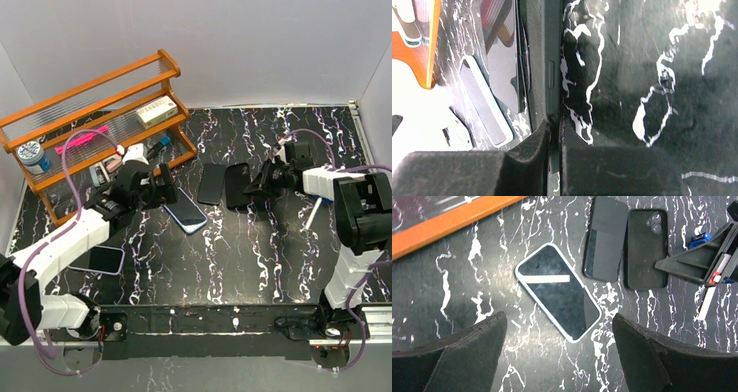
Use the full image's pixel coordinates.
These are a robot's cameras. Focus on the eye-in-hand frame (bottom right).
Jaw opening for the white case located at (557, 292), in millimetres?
78 millimetres

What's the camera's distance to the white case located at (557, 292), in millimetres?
269 millimetres

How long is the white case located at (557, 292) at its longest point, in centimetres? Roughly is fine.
15 centimetres

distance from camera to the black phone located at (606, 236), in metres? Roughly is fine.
0.31 metres

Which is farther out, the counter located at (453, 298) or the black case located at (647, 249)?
The black case

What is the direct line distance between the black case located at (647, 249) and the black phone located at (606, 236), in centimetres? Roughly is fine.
9 centimetres

